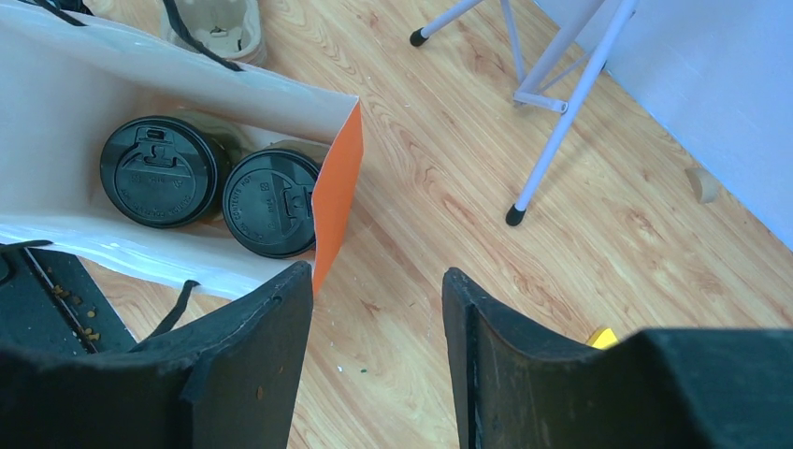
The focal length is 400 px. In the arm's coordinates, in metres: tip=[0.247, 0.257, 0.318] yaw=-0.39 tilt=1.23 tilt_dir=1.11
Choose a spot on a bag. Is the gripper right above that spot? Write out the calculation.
Bag: at (94, 75)
Going straight down, the gripper lands at: (342, 334)
Error right in the image ≈ -0.191 m
Error up in the image ≈ 0.165 m
Image right, in the arm's axes = (cos(yaw), sin(yaw)) = (cos(-0.39), sin(-0.39)) = (0.925, -0.380)
Image up, in the arm's axes = (-sin(yaw), cos(yaw)) = (0.380, 0.925)
Move = error right × image right + error up × image up = -0.191 × (0.925, -0.380) + 0.165 × (0.380, 0.925) = (-0.114, 0.225) m
New position = tip + move = (0.247, 0.257) + (-0.114, 0.225) = (0.133, 0.482) m
Length of the move = √((-0.114)² + 0.225²) = 0.252 m
Lined up (within 0.02 m)? 0.252 ≥ 0.02, so no
